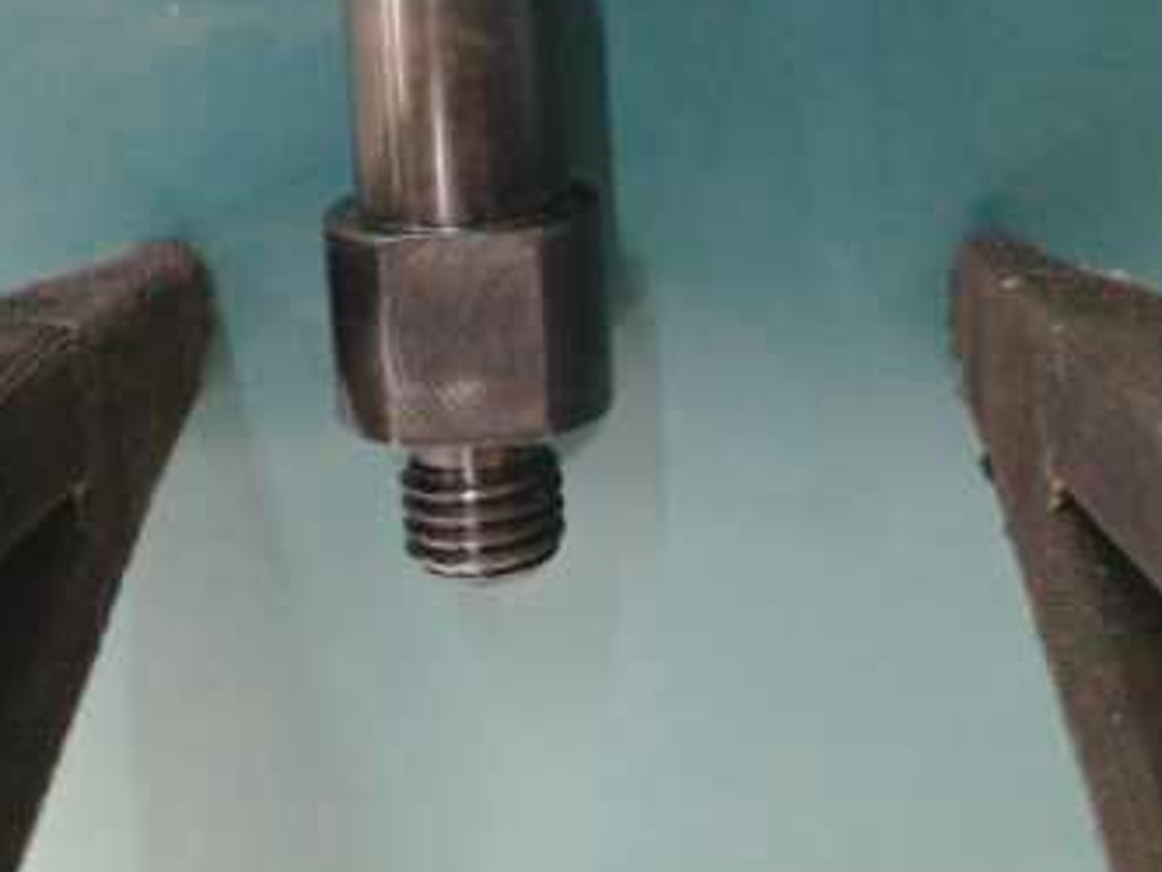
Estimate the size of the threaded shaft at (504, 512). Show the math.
True span ≈ 1.1 cm
Opposite edges: (409, 516), (562, 510)
Apparent span = √((562 - 409)² + (516 - 510)²) = 153 px
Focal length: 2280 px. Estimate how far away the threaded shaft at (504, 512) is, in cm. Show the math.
Depth = focal length · true span / apparent span = 2280 · 1.1 / 153 = 16.4 cm
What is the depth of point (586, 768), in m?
0.18
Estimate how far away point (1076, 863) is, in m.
0.18
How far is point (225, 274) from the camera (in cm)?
17.0
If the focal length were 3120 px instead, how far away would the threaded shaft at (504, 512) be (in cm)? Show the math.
Depth = focal length · true span / apparent span = 3120 · 1.1 / 153 = 22.4 cm
